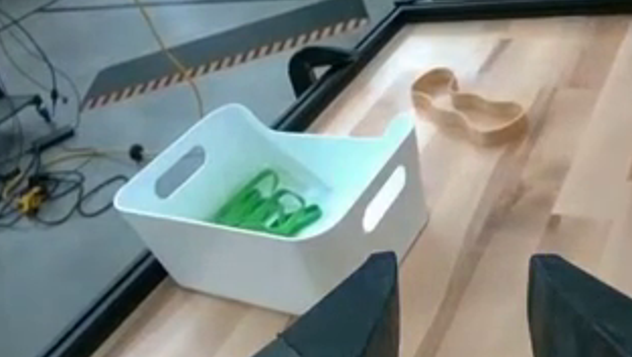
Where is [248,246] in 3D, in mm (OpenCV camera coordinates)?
(-40, 41, 411)

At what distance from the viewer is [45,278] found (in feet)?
7.359

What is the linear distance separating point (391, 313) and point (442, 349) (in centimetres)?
31.4

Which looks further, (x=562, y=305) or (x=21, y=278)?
(x=21, y=278)

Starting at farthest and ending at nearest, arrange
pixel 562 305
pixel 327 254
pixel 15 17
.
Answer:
1. pixel 15 17
2. pixel 327 254
3. pixel 562 305

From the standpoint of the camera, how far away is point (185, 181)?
0.540 m

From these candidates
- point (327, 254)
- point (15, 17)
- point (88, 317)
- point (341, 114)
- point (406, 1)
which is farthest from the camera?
point (15, 17)

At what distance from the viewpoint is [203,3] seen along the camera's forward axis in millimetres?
4164

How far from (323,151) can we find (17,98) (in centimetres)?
329.5

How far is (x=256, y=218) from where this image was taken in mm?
545

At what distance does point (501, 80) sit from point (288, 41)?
2.681 meters

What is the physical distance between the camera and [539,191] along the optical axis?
1.534 ft

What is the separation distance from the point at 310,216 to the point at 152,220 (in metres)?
0.125

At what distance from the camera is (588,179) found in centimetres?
46.0

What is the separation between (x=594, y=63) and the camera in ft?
1.920

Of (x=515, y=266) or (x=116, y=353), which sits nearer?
(x=515, y=266)

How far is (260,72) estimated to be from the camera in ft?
9.936

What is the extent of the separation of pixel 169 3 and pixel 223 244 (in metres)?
4.208

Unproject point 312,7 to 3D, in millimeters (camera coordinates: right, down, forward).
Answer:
(-5, -912, 3516)

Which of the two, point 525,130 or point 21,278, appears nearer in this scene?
point 525,130

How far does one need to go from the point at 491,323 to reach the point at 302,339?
1.103 ft

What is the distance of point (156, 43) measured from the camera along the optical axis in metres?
3.778

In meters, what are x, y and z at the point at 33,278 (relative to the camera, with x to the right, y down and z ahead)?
(-0.897, 0.322, 2.254)
